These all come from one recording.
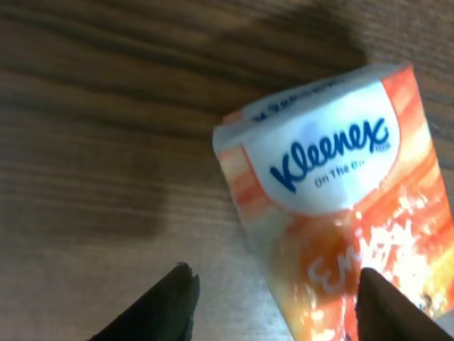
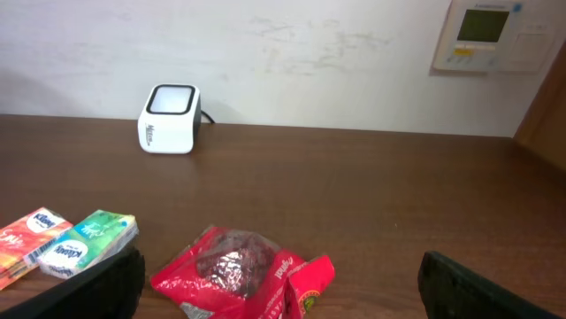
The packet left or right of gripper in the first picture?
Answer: right
